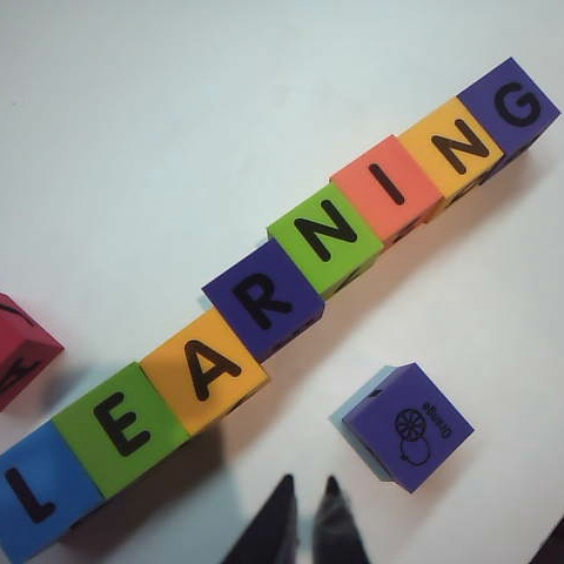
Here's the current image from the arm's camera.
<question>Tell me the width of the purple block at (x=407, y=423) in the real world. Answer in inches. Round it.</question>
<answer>That'd be about 2 inches.</answer>
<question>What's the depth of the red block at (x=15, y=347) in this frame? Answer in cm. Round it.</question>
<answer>Looks like 28 centimetres.</answer>
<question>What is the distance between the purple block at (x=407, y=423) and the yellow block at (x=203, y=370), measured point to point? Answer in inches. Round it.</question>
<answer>The distance is about 5 inches.</answer>
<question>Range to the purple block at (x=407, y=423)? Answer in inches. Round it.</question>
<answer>Roughly 12 inches from the viewpoint.</answer>
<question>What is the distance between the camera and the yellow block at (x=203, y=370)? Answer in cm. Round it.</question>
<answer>The camera is 29 centimetres from the yellow block at (x=203, y=370).</answer>
